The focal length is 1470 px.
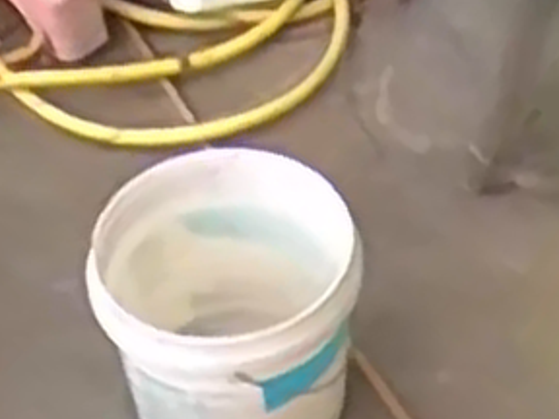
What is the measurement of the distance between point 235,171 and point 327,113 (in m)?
0.436

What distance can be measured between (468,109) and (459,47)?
12.1 cm

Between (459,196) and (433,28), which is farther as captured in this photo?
(433,28)

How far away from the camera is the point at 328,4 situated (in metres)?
2.119

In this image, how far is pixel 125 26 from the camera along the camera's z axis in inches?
83.25

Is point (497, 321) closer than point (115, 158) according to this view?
Yes

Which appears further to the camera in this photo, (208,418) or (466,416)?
(466,416)

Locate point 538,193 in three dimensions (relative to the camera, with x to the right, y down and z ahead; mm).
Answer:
(326, -20, 1870)

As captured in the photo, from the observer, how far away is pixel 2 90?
2.049 m

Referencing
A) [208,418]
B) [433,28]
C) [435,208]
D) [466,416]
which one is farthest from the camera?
[433,28]

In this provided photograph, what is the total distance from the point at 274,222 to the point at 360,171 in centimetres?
25.1

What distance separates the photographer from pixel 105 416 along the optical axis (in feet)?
5.408

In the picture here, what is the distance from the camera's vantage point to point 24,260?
1846mm

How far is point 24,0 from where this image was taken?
2.129m

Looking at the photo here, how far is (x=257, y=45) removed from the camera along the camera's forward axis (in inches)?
81.83

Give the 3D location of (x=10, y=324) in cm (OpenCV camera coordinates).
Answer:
(-33.2, 14.2, 180.0)

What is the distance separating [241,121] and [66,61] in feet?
0.871

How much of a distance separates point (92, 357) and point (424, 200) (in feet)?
1.521

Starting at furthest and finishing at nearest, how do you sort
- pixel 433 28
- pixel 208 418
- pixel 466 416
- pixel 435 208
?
pixel 433 28 → pixel 435 208 → pixel 466 416 → pixel 208 418

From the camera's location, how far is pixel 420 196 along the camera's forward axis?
1859mm

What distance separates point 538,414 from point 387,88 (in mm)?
559

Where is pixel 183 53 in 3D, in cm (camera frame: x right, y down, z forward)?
(-13.5, -21.8, 207.0)

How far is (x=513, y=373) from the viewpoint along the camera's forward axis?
167.7 centimetres
